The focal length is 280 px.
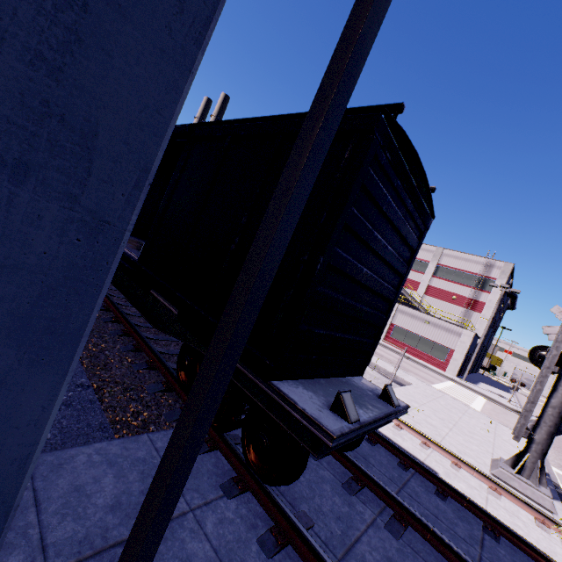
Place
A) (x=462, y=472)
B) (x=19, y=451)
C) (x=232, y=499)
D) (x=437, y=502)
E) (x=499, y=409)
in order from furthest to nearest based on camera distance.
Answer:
(x=499, y=409) → (x=462, y=472) → (x=437, y=502) → (x=232, y=499) → (x=19, y=451)

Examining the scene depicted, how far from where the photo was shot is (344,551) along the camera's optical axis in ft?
10.9

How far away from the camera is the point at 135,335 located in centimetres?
644

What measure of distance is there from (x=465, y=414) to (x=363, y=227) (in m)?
14.1

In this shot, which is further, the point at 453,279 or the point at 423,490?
the point at 453,279

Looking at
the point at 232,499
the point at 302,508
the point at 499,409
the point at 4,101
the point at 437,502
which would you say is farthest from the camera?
the point at 499,409

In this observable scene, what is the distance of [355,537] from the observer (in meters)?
3.58

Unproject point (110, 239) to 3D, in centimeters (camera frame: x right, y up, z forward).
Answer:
(-109, 27, 180)

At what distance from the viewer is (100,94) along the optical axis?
154 centimetres

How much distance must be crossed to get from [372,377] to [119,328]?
12761mm

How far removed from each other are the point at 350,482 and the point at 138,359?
4510 mm

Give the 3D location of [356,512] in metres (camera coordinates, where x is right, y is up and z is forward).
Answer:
(1.09, -3.32, 4.04)

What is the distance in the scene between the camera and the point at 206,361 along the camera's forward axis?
2055 mm

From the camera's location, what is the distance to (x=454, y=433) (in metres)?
9.70

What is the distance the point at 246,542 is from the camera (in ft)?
9.64

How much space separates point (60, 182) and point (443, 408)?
15.2 metres

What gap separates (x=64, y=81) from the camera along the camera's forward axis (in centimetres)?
143

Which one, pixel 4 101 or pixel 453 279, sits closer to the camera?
pixel 4 101

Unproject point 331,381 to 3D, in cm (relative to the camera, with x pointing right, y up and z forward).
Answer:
(79, -157, 440)

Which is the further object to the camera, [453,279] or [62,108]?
[453,279]

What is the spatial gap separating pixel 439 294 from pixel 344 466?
129ft

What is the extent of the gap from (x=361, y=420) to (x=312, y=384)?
0.79 metres

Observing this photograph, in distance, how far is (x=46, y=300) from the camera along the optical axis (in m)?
1.67
